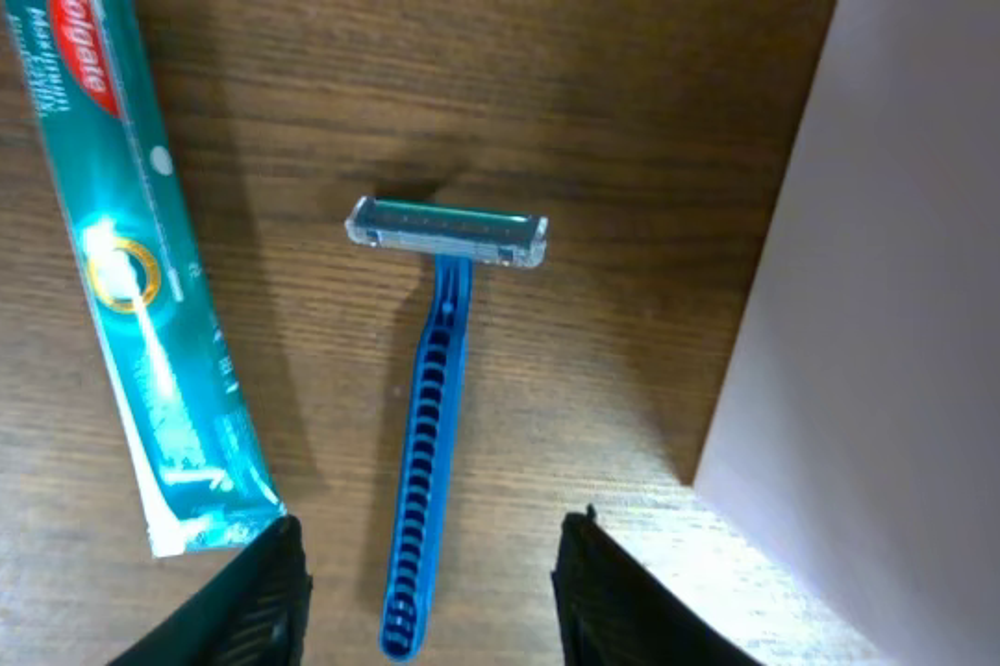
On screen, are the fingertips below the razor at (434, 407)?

yes

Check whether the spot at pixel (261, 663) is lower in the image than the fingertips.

yes

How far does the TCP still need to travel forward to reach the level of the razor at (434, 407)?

0.053 m

